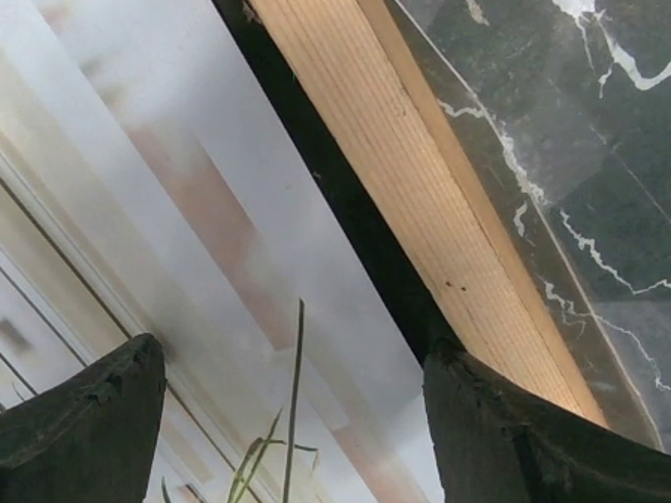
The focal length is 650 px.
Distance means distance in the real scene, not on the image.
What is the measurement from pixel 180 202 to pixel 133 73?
26 millimetres

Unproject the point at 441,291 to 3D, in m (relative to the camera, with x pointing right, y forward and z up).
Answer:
(0.023, 0.142, -0.009)

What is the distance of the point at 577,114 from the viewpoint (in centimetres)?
13.2

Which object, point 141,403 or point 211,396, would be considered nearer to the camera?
point 141,403

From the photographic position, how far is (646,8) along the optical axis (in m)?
0.124

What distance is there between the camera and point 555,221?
0.467ft

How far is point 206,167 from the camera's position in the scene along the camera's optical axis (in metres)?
0.128

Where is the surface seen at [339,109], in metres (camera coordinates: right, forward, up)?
(0.001, 0.123, 0.027)

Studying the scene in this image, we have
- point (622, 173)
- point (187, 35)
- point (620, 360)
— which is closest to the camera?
point (187, 35)

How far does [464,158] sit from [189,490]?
0.109 meters

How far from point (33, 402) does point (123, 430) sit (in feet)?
0.067

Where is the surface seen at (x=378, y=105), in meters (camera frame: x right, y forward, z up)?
(0.008, 0.124, 0.028)

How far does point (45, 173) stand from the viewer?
12.6cm

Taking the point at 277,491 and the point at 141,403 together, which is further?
the point at 277,491

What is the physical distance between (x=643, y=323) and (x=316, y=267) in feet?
0.262

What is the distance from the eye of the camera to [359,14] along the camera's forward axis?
0.385ft

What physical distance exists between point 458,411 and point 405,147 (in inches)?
2.02

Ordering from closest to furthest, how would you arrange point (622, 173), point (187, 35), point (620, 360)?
1. point (187, 35)
2. point (622, 173)
3. point (620, 360)

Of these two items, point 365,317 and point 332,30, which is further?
point 365,317

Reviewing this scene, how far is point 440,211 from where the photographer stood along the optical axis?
0.442 ft

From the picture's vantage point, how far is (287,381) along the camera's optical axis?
0.152m

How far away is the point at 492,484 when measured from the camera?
0.098 metres

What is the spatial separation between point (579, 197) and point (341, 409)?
73 mm
